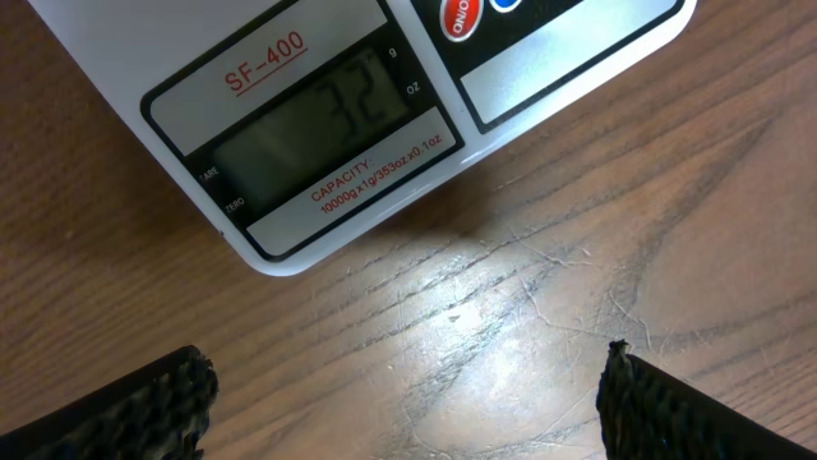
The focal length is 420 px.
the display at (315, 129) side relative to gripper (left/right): left
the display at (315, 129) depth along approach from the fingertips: 0.04 m
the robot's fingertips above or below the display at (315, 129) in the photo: below
